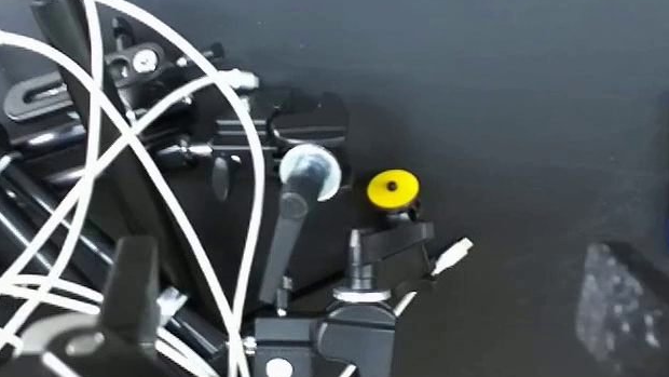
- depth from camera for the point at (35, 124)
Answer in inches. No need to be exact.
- The point at (35, 124) sits about 22 in away.
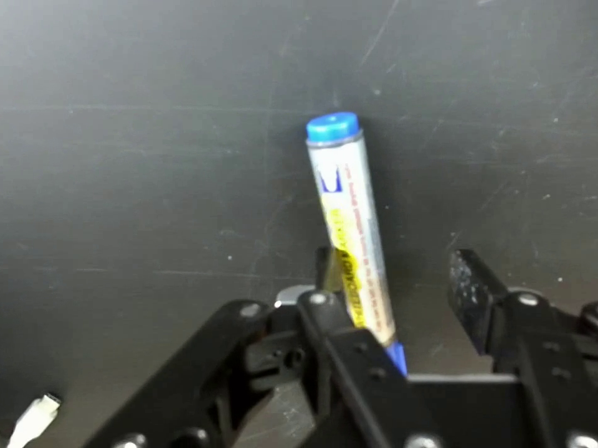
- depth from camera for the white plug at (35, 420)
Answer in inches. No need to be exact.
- The white plug at (35, 420) sits about 8 in away.
